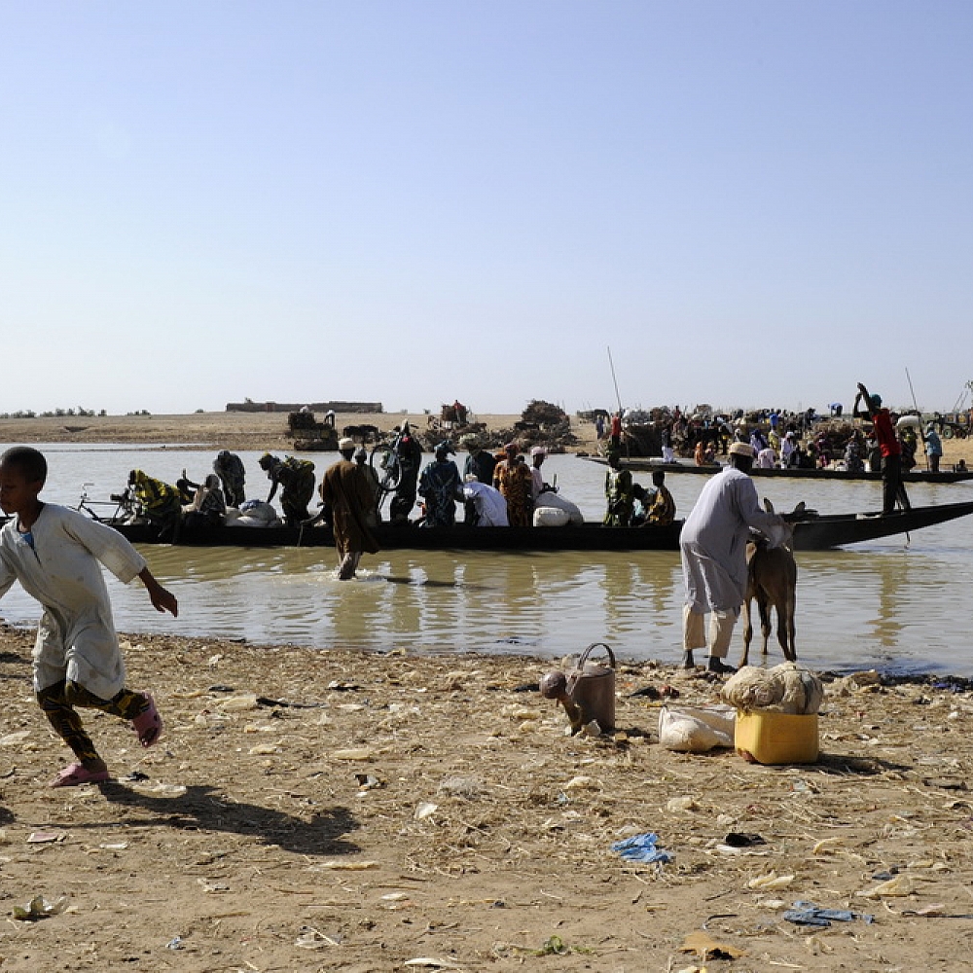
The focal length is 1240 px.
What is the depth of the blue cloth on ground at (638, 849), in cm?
435.9
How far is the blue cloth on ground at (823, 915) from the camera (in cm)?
370.3
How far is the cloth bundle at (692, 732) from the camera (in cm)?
581.6
